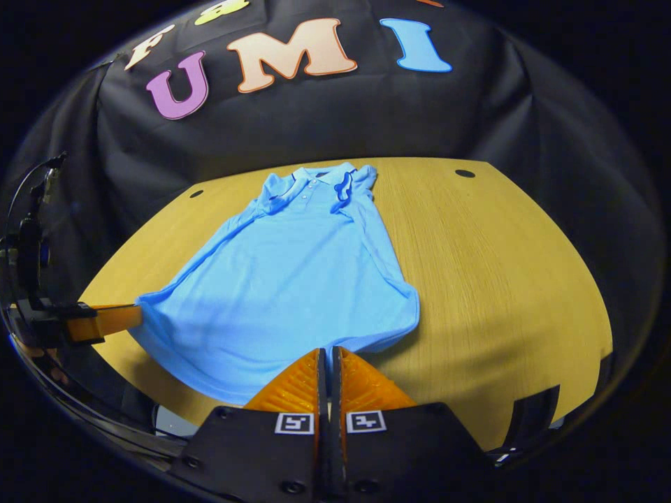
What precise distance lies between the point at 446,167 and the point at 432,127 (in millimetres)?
159

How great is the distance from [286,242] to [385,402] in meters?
0.292

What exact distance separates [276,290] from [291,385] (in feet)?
0.596

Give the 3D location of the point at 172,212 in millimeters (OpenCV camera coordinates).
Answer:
(-502, -143, 545)

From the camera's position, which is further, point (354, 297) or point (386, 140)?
point (386, 140)

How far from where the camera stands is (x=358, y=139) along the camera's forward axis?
0.584 meters

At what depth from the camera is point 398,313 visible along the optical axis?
217mm

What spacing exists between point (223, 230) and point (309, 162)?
413 millimetres

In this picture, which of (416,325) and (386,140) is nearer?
(416,325)

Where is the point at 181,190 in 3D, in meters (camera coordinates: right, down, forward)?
(-0.599, -0.278, 0.690)

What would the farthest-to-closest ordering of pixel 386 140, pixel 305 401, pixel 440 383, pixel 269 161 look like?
pixel 269 161, pixel 386 140, pixel 440 383, pixel 305 401

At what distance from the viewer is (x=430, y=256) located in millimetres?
276

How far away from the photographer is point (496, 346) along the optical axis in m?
0.165

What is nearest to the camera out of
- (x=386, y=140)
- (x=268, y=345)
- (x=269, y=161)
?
(x=268, y=345)

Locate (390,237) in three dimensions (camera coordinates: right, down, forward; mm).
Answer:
(79, -24, 316)

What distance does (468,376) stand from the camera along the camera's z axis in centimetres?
15.0

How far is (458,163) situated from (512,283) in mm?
495

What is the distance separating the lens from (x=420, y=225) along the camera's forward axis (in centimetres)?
32.9

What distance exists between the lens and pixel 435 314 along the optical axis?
21.1 centimetres

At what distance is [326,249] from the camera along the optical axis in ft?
1.020

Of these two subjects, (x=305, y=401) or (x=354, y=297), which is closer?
(x=305, y=401)

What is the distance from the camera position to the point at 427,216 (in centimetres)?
34.6

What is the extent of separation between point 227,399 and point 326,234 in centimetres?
28.1
